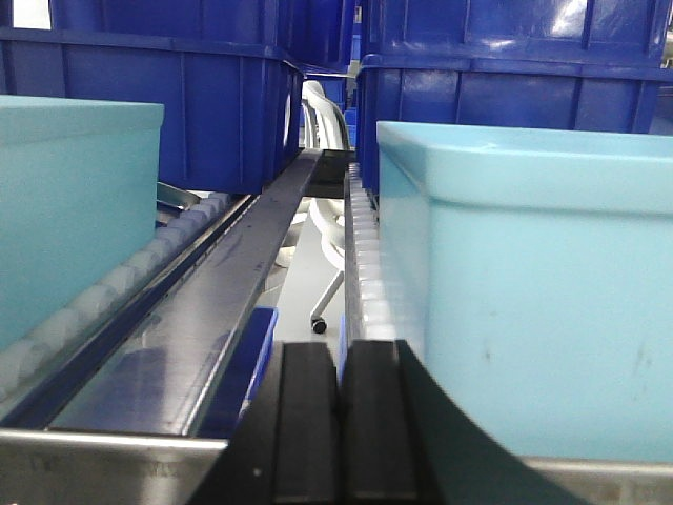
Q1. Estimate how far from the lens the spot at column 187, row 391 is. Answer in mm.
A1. It's roughly 224 mm from the lens.

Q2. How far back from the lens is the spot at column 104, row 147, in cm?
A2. It's 34.8 cm away.

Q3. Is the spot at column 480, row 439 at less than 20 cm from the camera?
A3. yes

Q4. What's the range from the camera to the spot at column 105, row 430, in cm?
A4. The camera is 19.7 cm from the spot at column 105, row 430.

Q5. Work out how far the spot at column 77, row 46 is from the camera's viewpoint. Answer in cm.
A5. I'd estimate 58.1 cm.

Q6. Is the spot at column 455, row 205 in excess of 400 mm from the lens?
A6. no

